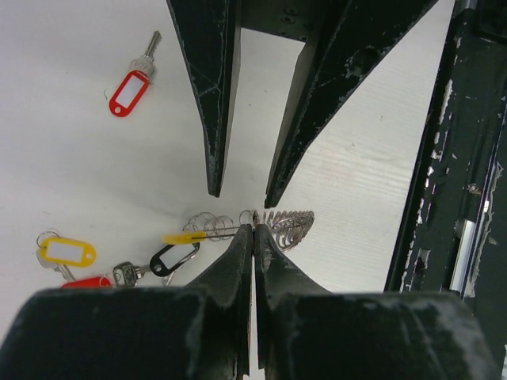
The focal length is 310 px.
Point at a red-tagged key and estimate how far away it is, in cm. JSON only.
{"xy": [101, 281], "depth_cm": 27.4}
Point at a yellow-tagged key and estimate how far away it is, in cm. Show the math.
Position in the image: (57, 249)
Edges: (40, 246), (95, 257)
Size in the image = sqrt((95 - 40)**2 + (257 - 246)**2) = 56 px
True size ~ 4.9 cm
Depth = focal length * true size / size in the image = 310 * 4.9 / 56 = 27.1 cm
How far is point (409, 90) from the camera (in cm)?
30.6
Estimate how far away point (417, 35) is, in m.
0.309
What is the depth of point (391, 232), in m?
0.298
